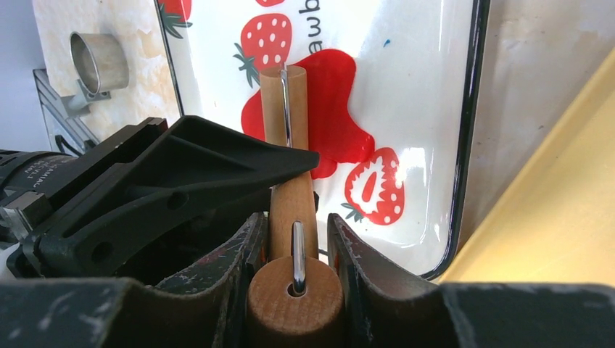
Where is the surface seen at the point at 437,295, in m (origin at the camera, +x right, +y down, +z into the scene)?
(0.014, 0.013, 0.034)

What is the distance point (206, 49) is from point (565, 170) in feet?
0.896

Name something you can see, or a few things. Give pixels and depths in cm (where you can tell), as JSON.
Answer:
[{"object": "wooden roller", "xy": [290, 196], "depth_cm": 15.9}, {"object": "dough", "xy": [337, 109], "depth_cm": 21.6}, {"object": "metal ring", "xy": [97, 61]}]

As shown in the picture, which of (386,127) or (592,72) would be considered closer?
(592,72)

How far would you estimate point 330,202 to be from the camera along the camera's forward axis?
25.1 cm

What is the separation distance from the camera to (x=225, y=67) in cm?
27.1

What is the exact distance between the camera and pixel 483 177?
175 millimetres

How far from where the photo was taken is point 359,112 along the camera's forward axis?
0.207 metres

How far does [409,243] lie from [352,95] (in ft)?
0.359

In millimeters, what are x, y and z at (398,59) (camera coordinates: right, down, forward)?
(52, -67, 180)

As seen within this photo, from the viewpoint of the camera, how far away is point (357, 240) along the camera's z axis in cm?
10.9

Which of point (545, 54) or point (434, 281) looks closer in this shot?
point (545, 54)

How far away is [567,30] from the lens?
0.439 feet

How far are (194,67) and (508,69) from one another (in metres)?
0.256

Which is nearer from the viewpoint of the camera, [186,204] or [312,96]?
[186,204]

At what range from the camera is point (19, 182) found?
139mm

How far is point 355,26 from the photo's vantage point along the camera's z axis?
0.618 feet

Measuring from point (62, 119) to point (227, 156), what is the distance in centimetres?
64.0
